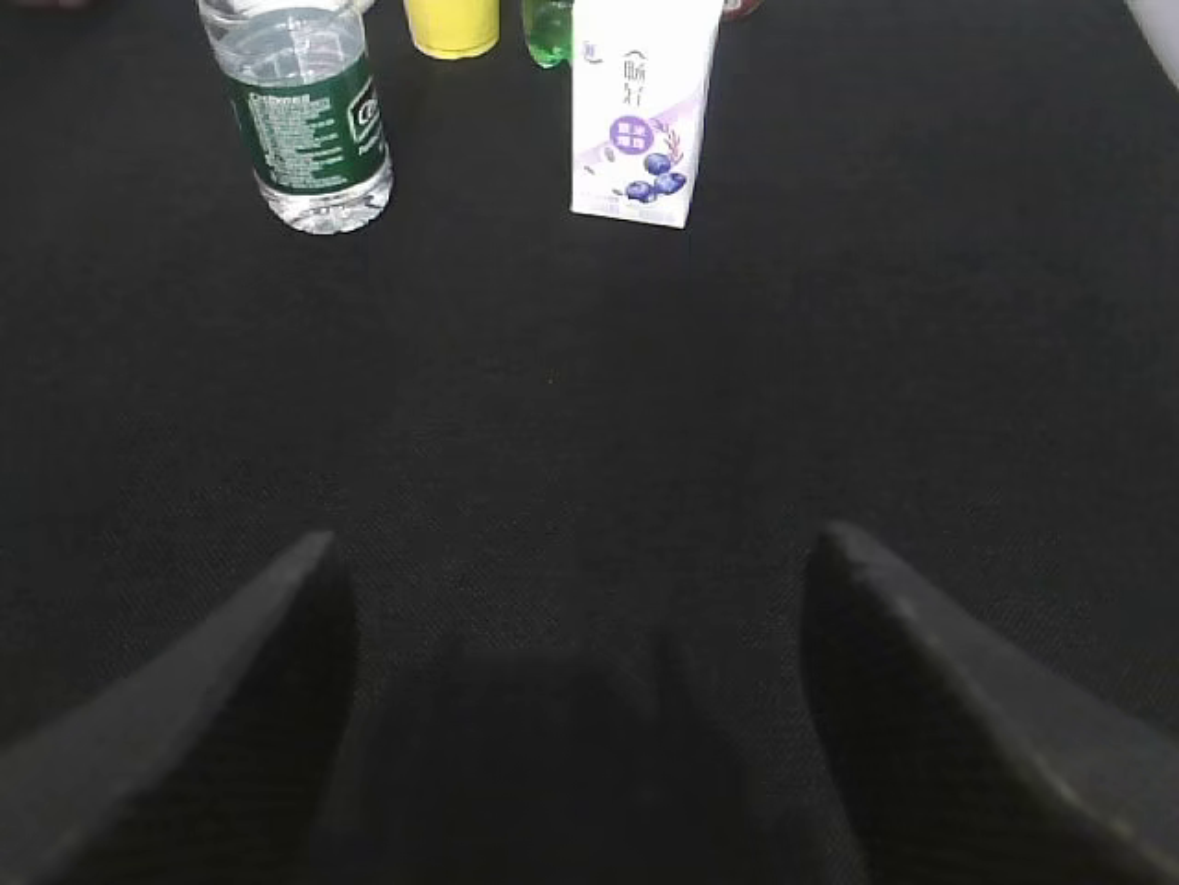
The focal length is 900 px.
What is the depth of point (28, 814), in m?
0.06
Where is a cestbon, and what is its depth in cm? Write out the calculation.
Pixel: (297, 111)
Opposite edges: (236, 122), (378, 101)
Span in pixels = sqrt((378 - 236)^2 + (122 - 101)^2) = 144 px
Real span: about 5.2 cm
Depth = focal length * real span / span in pixels = 900 * 5.2 / 144 = 32.5 cm
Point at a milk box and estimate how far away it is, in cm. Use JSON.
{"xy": [643, 111], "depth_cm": 32.4}
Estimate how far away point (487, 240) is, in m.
0.36
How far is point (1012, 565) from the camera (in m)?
0.28
